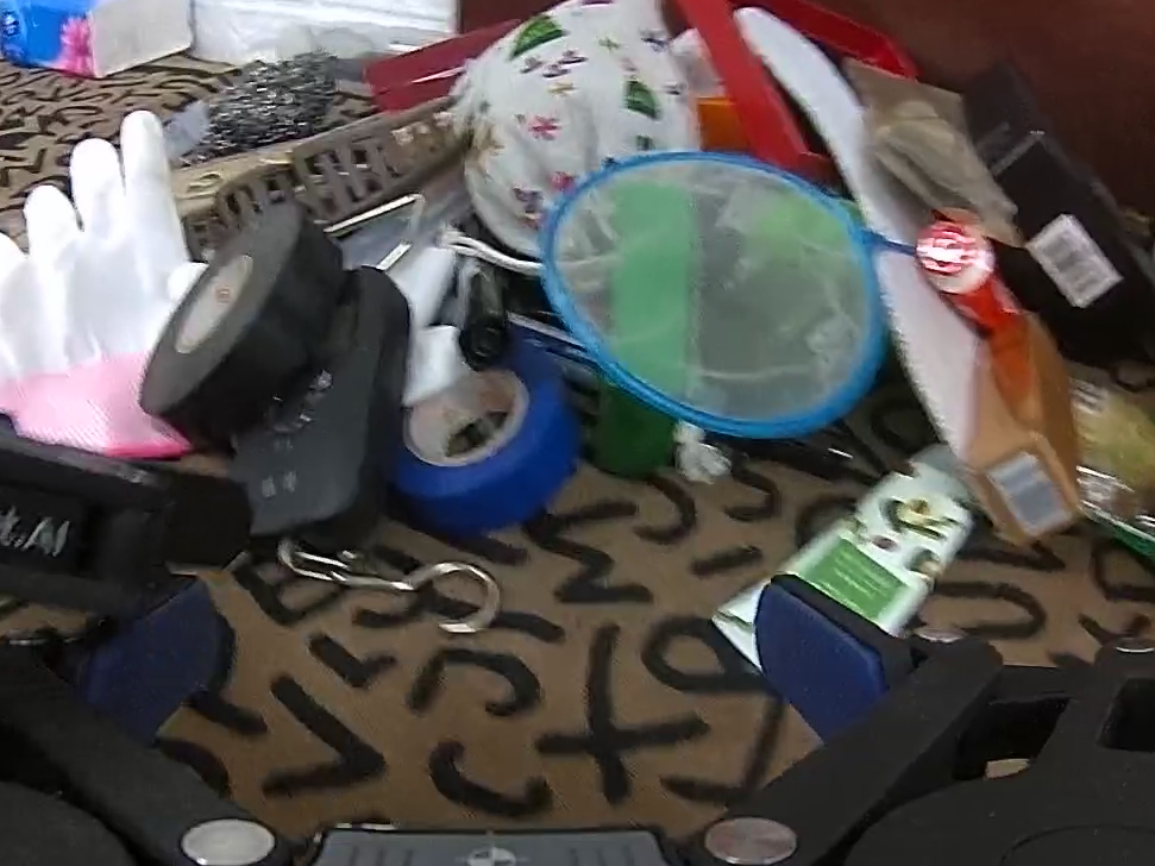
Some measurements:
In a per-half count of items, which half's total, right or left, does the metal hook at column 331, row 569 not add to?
right
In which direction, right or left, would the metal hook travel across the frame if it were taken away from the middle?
left
